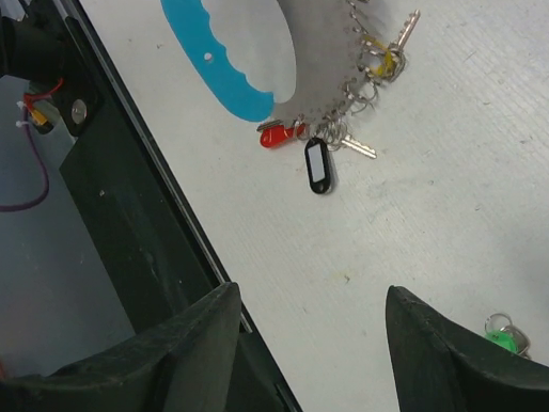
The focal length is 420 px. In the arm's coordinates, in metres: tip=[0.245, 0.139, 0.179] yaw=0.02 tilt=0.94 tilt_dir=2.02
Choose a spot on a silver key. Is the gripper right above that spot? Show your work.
Silver key: at (351, 143)
Spot straight below the gripper: (437, 259)
Error right in the image ≈ -0.069 m
Error up in the image ≈ 0.089 m
Image right, in the arm's axes = (cos(yaw), sin(yaw)) = (cos(0.02), sin(0.02)) = (1.000, 0.020)
Image up, in the arm's axes = (-sin(yaw), cos(yaw)) = (-0.020, 1.000)
Move = error right * image right + error up * image up = -0.069 * (1.000, 0.020) + 0.089 * (-0.020, 1.000) = (-0.071, 0.088) m
New position = tip + move = (0.245, 0.139) + (-0.071, 0.088) = (0.174, 0.227) m
Length of the move = sqrt((-0.071)^2 + 0.088^2) = 0.113 m
Lined up (within 0.02 m)? 0.113 >= 0.02, so no
